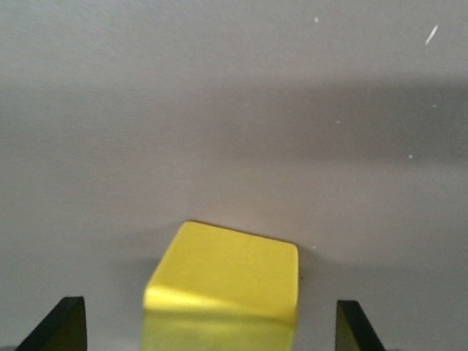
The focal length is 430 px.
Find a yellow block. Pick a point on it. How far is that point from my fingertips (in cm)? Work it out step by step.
Where the fingertips would meet: pixel (214, 310), depth ~ 16.4 cm
Yellow block: pixel (224, 331), depth ~ 13.4 cm
Ahead = object depth - fingertip depth = 13.4 - 16.4 = -3.0 cm
Right of the fingertips ~ 0.5 cm
Down from the fingertips ~ -0.4 cm
Total distance = sqrt(ahead**2 + right**2 + down**2) = sqrt((-3.0)**2 + 0.5**2 + (-0.4)**2) = 3.1 cm
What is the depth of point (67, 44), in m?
0.163
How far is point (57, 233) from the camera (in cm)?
18.9
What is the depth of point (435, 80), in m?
0.150
